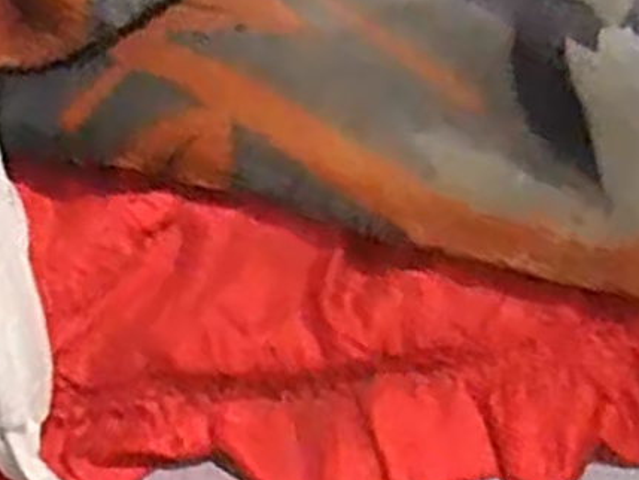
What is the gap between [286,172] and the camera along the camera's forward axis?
0.61m

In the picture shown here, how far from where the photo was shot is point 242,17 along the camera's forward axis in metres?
0.64

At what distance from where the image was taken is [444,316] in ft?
2.09

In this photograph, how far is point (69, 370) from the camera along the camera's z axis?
2.022 feet

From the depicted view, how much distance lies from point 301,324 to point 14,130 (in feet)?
0.58

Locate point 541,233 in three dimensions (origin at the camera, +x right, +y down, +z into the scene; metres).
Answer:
(0.116, -0.004, 0.620)

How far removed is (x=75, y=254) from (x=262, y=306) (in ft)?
0.33

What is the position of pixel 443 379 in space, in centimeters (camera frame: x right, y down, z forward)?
(6.6, 7.5, 63.7)

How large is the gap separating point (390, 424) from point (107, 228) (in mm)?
178

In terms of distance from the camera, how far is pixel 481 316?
638mm

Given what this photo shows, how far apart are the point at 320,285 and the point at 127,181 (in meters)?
0.11

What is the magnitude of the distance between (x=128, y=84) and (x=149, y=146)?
0.108 ft

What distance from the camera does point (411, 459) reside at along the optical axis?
620 millimetres

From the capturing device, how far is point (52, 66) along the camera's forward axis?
0.61m

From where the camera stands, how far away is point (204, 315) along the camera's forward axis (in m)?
0.62

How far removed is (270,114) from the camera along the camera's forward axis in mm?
606

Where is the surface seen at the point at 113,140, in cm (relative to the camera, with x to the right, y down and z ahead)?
(-10.3, -4.9, 60.8)

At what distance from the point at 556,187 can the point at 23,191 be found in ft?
0.89
